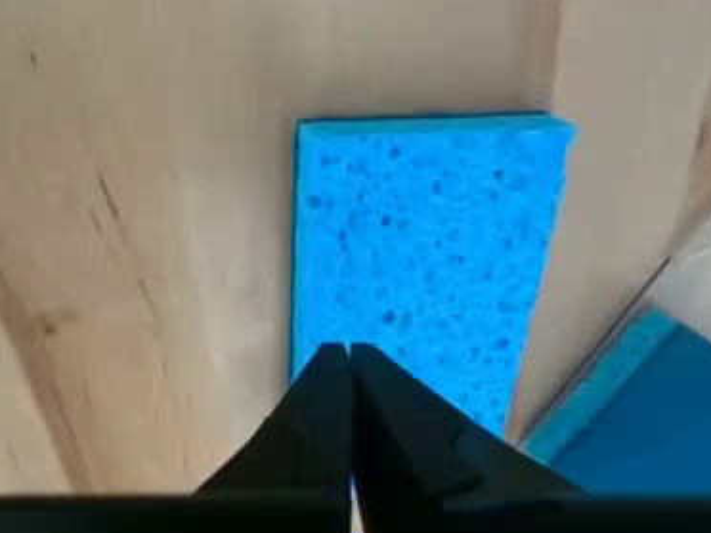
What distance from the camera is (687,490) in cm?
22.7

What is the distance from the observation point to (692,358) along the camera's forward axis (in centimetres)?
19.9

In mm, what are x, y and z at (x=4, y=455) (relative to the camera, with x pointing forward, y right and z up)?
(153, -92, -50)

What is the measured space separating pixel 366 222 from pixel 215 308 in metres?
0.045

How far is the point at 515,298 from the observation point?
0.162m

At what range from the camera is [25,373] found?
0.473ft

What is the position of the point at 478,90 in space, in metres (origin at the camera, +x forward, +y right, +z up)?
(0.148, 0.028, 0.041)

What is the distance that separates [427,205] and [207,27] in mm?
60

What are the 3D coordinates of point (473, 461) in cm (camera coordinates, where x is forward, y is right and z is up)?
(6.6, 1.2, -2.0)

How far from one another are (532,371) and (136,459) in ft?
0.402

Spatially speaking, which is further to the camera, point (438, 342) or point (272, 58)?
point (438, 342)

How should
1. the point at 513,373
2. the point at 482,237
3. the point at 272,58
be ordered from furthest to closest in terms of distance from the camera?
the point at 513,373
the point at 482,237
the point at 272,58

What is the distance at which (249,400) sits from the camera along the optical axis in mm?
170

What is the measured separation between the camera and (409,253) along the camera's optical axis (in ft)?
0.477

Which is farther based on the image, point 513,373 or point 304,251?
point 513,373

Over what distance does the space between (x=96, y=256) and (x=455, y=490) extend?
0.345 ft

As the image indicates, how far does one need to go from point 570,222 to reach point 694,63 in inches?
1.91

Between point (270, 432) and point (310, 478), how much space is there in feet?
0.038

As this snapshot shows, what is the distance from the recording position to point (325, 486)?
60 mm

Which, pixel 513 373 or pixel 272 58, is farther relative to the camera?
pixel 513 373

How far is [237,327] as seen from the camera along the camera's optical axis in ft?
0.518

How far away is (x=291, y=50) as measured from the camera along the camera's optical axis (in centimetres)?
12.9

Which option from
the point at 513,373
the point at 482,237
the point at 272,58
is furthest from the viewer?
the point at 513,373
